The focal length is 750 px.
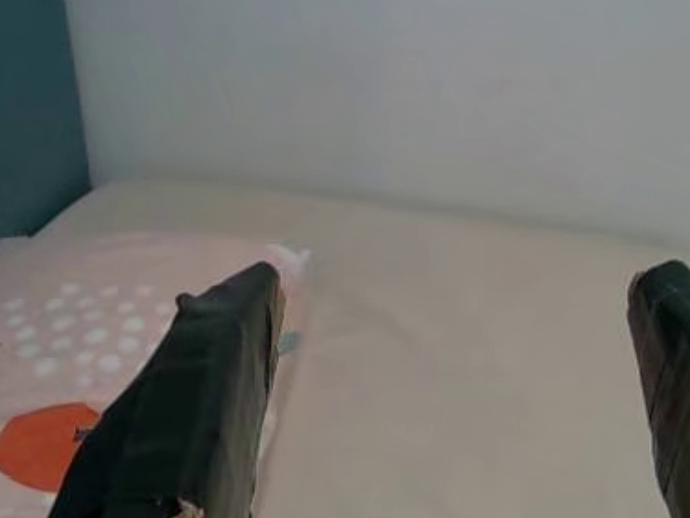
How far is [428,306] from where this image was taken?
81.5 cm

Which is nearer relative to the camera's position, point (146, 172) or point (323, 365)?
point (323, 365)

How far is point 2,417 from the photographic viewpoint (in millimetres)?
478

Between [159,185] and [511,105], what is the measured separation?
1.576 feet

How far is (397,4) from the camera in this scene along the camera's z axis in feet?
2.843

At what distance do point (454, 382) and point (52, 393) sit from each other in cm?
37.3

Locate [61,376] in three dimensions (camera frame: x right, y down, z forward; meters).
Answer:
(-0.187, 0.077, 0.511)

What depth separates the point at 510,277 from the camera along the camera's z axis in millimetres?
862

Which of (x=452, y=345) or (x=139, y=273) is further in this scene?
(x=452, y=345)

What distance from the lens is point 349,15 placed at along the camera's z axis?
88.5cm

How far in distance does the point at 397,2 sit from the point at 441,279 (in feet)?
1.084

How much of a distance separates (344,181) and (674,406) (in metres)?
0.915

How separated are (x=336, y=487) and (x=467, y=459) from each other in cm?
11.4

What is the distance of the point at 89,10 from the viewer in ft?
3.097

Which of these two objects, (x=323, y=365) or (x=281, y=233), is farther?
(x=281, y=233)

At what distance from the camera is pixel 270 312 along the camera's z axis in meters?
0.099

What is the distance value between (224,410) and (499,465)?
0.604 meters

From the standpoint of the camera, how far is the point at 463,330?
784 mm

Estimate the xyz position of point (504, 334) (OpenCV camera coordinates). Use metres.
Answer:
(0.167, 0.078, 0.782)

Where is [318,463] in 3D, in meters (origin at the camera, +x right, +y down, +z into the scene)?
(-0.022, 0.169, 0.637)

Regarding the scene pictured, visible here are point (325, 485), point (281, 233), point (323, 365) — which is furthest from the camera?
point (281, 233)

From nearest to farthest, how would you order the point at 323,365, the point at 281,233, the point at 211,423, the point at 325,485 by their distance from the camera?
the point at 211,423 < the point at 325,485 < the point at 323,365 < the point at 281,233

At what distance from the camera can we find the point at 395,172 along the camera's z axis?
38.26 inches
